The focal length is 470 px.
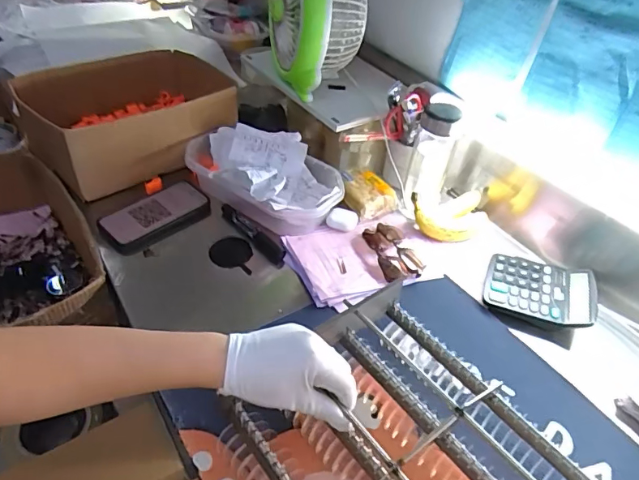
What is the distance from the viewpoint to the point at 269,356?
40.9 centimetres

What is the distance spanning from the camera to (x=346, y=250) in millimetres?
722

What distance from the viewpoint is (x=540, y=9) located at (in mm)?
645

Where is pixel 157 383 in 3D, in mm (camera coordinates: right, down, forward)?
(-139, 123, 404)

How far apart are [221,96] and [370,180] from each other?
0.959 feet

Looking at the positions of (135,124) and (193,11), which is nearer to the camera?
(135,124)

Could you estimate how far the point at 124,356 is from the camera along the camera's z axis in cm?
39.6

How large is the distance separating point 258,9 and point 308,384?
1.254 meters

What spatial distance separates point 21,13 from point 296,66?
1.030m

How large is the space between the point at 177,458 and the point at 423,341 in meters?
0.295

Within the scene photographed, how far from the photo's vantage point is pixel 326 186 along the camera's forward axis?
0.770m

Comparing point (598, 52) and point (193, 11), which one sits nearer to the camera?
point (598, 52)

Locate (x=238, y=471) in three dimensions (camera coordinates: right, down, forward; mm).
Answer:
(-79, 223, 453)

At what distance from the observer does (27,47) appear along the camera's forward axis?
40.89 inches

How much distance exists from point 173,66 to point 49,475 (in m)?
0.727

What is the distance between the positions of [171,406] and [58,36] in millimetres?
1023

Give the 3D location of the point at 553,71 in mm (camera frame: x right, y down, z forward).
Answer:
(332, -239, 667)

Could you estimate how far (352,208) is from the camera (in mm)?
779

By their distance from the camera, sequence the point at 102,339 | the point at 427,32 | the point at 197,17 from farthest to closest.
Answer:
the point at 197,17 → the point at 427,32 → the point at 102,339

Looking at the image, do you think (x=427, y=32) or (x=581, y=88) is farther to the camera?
(x=427, y=32)

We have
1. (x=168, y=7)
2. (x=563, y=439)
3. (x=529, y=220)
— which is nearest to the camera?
(x=563, y=439)

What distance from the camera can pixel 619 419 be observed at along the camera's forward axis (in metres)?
0.572

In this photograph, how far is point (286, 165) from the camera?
2.620 ft
